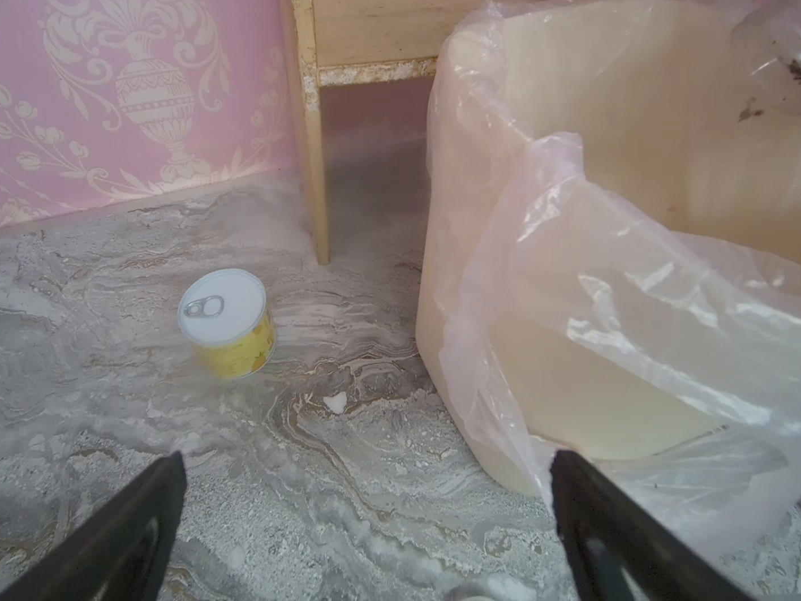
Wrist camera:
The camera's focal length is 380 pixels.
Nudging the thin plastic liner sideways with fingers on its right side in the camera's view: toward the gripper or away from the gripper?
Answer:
Toward the gripper.
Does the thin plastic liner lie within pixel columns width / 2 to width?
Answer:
Yes.
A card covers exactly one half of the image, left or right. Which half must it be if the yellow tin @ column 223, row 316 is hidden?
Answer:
Left.
